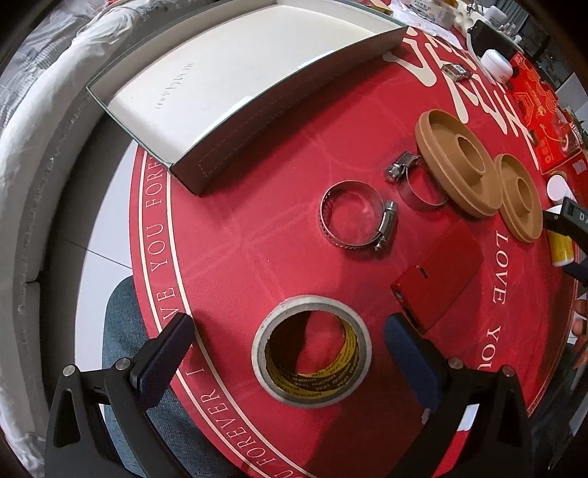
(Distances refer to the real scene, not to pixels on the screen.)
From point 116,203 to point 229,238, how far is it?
0.728 metres

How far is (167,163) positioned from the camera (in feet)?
0.282

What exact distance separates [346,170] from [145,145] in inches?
4.47

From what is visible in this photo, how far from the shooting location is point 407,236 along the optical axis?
0.388 ft

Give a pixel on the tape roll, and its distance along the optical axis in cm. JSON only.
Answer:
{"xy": [311, 352], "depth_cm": 10.8}

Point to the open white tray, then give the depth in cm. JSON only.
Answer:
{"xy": [228, 85], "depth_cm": 13.4}

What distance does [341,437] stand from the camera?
9.9 centimetres

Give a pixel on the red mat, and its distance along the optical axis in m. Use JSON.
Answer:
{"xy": [235, 265], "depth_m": 0.116}

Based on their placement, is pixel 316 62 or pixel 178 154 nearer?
pixel 316 62

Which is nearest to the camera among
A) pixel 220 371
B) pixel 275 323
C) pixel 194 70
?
pixel 275 323

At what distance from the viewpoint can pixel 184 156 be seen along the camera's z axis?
0.289ft

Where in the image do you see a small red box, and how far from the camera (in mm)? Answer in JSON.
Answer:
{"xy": [441, 274], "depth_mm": 104}

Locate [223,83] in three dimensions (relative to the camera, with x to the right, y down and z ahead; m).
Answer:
(-0.050, -0.130, 0.134)

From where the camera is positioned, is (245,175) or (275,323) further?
(245,175)

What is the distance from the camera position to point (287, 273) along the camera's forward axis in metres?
0.115

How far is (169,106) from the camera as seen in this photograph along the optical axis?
0.433 ft

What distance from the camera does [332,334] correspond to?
0.360 feet

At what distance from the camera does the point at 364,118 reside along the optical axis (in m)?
0.132

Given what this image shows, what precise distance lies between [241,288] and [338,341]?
0.058m

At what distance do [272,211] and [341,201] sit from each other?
3.9 cm

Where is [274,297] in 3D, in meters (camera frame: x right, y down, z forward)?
(-0.007, 0.023, 0.113)
